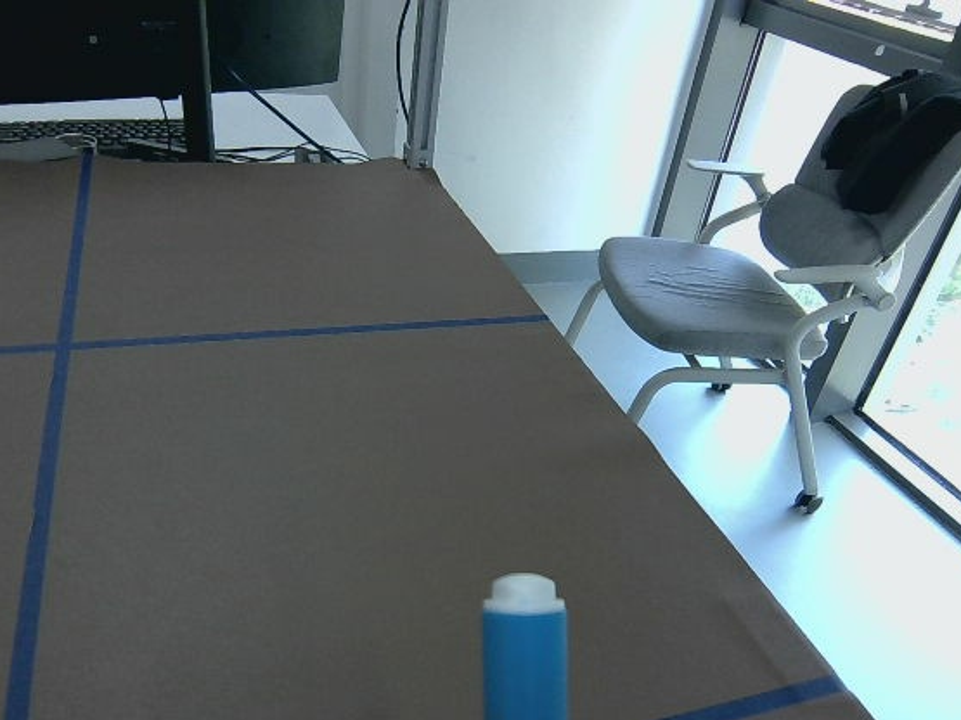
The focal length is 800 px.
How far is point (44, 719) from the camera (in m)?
0.361
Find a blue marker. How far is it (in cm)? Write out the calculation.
Location: (522, 615)
Edges: (486, 703), (567, 702)
Apparent size = √((567 - 486)² + (703 - 702)²) = 81 px
Actual size ≈ 1.6 cm
Depth = focal length × actual size / apparent size = 800 × 1.6 / 81 = 15.8 cm
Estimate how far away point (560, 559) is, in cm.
48.1
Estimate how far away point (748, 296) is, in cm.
181.4
